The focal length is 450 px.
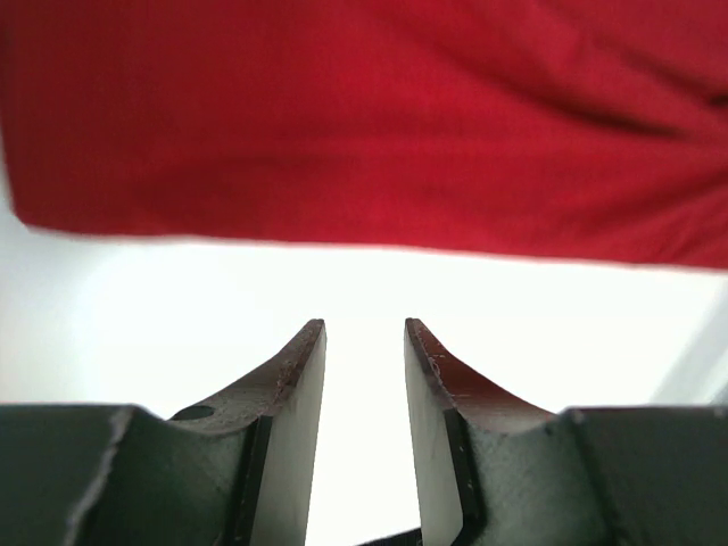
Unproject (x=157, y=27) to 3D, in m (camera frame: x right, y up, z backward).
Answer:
(-0.059, 0.069, -0.124)

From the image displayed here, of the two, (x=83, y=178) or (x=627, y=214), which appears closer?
(x=83, y=178)

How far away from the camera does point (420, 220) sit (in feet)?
0.637

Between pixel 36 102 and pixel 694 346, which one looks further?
pixel 694 346

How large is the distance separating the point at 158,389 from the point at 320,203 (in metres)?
0.106

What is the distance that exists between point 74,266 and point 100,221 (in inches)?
0.83

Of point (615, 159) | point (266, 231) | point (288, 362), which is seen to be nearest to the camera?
point (288, 362)

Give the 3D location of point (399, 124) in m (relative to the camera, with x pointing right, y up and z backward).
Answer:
(0.012, 0.056, -0.165)

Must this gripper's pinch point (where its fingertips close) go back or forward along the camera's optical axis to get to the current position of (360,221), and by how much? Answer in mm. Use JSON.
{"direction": "forward", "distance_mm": 34}

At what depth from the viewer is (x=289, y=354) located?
0.356ft

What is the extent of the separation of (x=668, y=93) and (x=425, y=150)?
0.127 meters

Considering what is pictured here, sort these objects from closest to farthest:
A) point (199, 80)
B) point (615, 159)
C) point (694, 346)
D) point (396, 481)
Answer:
point (199, 80), point (615, 159), point (396, 481), point (694, 346)

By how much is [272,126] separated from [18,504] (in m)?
0.136

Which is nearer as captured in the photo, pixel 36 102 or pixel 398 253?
pixel 36 102

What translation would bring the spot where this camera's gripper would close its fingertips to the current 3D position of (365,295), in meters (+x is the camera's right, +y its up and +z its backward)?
(0.001, 0.008, -0.059)

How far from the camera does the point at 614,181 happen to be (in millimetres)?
229

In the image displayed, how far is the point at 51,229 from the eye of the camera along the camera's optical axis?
5.46 inches

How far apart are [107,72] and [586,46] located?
0.173 m

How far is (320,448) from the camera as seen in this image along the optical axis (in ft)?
0.837

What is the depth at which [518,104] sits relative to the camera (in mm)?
178

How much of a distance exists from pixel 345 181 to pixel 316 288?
51 mm

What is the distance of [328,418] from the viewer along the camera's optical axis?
24.4 cm

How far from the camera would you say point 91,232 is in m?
0.144

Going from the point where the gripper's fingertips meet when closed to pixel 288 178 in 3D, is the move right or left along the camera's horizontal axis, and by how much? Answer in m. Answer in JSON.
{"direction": "left", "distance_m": 0.027}

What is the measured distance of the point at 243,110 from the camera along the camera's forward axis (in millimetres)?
143

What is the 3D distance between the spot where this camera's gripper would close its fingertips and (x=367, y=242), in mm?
52

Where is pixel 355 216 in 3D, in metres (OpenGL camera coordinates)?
(-0.005, 0.023, -0.181)
